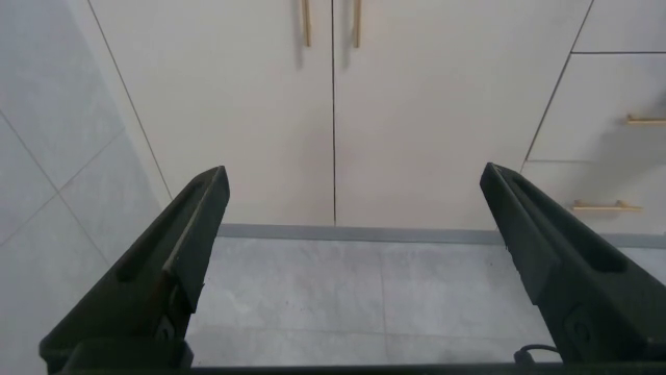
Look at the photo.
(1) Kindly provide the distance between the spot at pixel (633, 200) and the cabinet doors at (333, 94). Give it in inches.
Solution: Estimated: 31.3 in.
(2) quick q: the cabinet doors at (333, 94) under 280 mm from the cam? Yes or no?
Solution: No.
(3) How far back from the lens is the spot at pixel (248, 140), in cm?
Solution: 75.0 cm or so.
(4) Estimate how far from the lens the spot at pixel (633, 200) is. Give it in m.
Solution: 0.827 m from the camera.
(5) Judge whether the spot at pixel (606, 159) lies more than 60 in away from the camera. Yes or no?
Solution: No.
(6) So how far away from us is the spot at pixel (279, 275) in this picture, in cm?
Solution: Approximately 94.9 cm.
